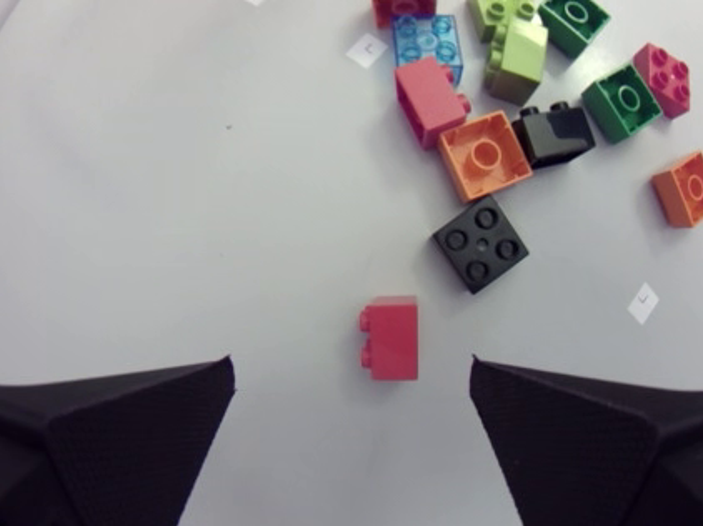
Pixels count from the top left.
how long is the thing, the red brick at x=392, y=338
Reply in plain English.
close to 3.4 centimeters
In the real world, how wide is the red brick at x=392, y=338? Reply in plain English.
roughly 2.1 centimeters
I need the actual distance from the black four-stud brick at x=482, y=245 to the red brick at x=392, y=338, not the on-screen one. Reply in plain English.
About 5.5 centimeters.
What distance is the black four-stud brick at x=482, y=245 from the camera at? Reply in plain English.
The black four-stud brick at x=482, y=245 sits about 15.3 centimeters away.
